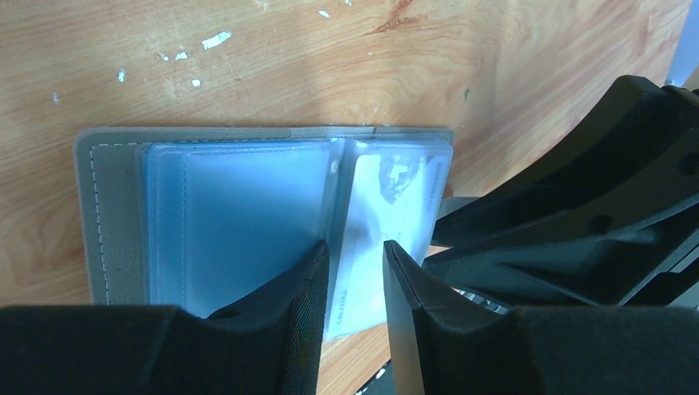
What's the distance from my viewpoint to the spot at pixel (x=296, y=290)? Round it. Maybe 0.09 m.
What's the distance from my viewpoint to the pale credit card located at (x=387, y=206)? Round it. Maybe 0.16 m.
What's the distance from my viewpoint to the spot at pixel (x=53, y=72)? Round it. Maybe 0.08 m.
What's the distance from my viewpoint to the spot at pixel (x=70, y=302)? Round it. Maybe 0.10 m.
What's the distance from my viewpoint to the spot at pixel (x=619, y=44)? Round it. Maybe 0.32 m.
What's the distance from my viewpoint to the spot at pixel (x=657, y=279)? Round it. Maybe 0.15 m.
